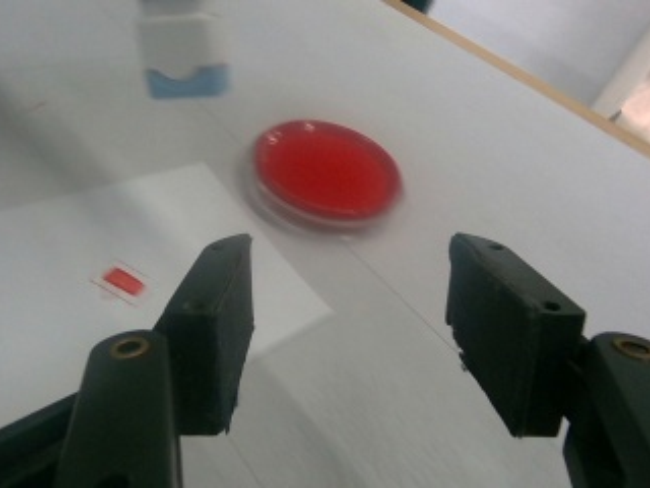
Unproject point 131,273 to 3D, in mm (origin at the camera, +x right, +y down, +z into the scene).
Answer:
(-74, 11, 166)

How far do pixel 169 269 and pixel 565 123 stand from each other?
340 mm

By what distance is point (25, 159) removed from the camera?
193 millimetres

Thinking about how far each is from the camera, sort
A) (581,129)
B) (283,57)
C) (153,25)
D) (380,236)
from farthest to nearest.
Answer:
(581,129) → (283,57) → (380,236) → (153,25)

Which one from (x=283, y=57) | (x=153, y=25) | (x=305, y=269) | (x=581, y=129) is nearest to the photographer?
(x=153, y=25)

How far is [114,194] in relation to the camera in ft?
0.627

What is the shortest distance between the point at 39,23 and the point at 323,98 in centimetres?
18.8

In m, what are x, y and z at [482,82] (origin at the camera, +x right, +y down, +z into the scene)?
(0.136, -0.139, 0.384)

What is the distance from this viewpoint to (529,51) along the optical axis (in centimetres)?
153.4

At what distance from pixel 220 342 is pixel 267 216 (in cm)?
13.8

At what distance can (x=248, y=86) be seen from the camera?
28.3cm

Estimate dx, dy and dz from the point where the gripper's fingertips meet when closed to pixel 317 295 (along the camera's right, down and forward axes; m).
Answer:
(-0.009, 0.015, 0.069)

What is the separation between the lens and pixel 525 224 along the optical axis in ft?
0.830

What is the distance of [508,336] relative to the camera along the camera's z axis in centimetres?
7.7

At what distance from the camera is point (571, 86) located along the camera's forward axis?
59.26 inches

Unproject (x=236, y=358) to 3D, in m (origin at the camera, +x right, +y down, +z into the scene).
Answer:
(-0.017, 0.022, 0.083)

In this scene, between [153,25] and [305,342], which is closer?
[153,25]

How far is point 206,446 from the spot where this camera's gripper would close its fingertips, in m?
0.071

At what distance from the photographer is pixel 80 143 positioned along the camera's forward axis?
0.683 ft

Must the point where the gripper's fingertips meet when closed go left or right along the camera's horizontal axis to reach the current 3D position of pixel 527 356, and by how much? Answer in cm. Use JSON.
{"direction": "right", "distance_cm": 2.7}

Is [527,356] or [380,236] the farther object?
[380,236]

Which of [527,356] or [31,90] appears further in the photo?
[31,90]

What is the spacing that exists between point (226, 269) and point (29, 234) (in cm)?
12.8

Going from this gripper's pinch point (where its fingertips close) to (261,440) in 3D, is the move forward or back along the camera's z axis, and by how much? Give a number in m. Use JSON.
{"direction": "forward", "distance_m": 0.024}

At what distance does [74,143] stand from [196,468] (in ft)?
0.531

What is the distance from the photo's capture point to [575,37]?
1.434 m

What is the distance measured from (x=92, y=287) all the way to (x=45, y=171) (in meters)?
0.070
